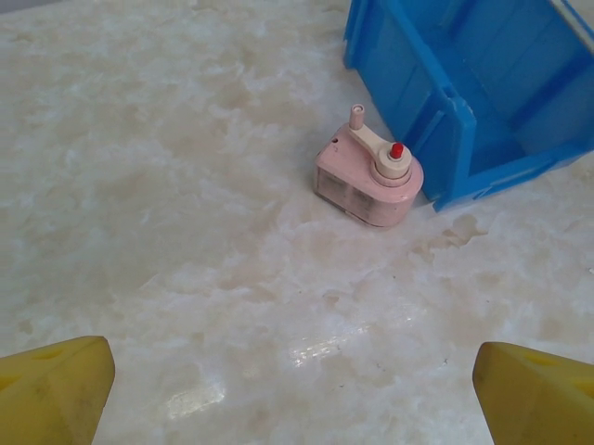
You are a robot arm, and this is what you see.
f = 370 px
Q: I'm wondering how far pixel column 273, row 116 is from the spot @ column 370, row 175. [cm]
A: 14.8
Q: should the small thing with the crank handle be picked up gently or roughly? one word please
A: gently
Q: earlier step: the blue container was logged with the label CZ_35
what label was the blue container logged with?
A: it was logged with the label CZ_35.
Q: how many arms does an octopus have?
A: an octopus has eight arms.
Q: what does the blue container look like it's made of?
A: hard plastic
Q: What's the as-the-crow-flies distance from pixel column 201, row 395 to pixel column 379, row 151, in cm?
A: 24.4
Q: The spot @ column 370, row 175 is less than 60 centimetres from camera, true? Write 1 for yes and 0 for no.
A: 1
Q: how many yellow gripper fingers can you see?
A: two fingers
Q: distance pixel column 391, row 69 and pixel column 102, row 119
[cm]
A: 29.9
